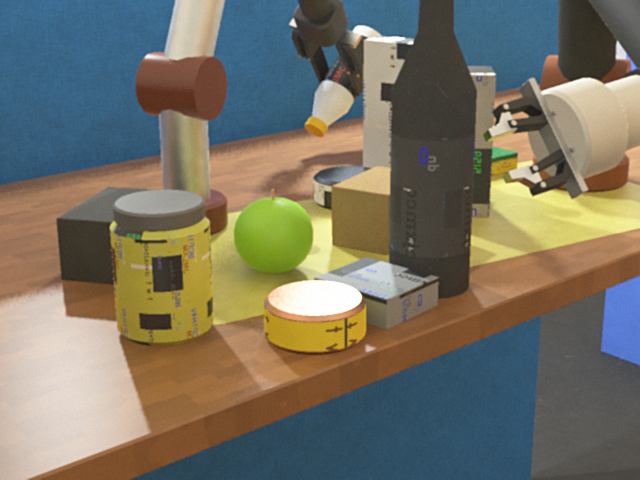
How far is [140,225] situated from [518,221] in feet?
1.674

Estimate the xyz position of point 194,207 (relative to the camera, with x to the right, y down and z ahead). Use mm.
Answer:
(-101, -26, 858)

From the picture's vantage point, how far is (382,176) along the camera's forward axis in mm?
1138

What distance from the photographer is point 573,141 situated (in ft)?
2.847

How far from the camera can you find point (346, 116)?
1.740 m

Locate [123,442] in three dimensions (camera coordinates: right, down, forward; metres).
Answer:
(-0.134, 0.138, 0.727)

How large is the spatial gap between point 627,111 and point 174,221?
382 mm

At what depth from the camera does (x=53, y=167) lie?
1415 millimetres

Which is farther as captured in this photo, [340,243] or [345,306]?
[340,243]

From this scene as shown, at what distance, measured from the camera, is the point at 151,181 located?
4.502 ft

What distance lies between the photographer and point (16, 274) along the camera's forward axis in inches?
41.10

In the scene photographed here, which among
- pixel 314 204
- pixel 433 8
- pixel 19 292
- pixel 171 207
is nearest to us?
pixel 171 207

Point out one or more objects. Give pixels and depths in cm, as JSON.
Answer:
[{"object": "box", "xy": [387, 290], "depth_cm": 91.8}]

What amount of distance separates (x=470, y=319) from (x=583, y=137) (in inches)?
7.56

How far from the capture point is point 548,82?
1301mm

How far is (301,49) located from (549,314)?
203.6 centimetres

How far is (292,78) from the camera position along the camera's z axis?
164.7 cm

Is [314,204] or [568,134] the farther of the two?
[314,204]
